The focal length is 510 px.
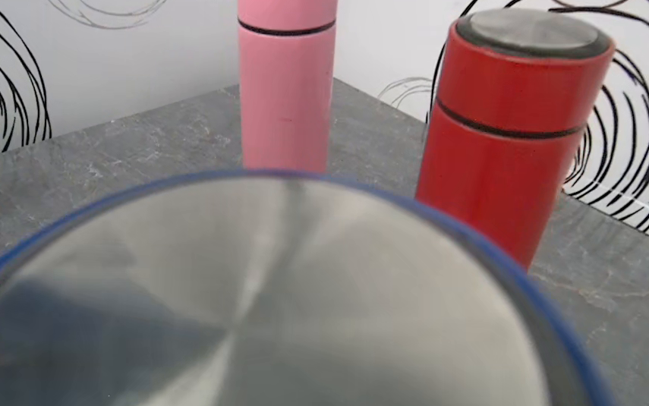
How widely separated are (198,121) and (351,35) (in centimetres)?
27.3

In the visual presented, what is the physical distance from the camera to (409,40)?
2.331ft

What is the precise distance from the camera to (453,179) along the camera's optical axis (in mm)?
245

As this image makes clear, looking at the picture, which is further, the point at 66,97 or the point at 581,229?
the point at 66,97

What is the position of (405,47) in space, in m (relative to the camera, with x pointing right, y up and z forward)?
(0.101, 0.187, 0.719)

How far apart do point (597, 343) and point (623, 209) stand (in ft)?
0.695

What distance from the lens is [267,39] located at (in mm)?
323

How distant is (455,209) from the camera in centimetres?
24.9

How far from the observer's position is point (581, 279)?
1.493ft

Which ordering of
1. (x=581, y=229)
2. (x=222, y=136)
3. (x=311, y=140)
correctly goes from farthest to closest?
(x=222, y=136) → (x=581, y=229) → (x=311, y=140)

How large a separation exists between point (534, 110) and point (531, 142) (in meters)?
0.013

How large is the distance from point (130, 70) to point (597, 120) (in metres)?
0.572

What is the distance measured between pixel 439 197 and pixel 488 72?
0.195 ft

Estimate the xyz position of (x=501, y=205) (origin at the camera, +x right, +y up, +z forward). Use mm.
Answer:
(77, -2, 241)

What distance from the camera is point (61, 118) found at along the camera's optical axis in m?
0.670

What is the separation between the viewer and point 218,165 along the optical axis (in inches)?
22.42

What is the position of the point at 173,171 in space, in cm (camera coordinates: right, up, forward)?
(-17.0, 3.1, 55.6)

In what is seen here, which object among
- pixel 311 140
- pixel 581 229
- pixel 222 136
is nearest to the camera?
pixel 311 140

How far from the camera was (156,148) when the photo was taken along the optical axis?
59.6 cm

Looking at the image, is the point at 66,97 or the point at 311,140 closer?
the point at 311,140

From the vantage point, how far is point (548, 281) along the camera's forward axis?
0.450 meters

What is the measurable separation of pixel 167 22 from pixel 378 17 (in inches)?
11.52
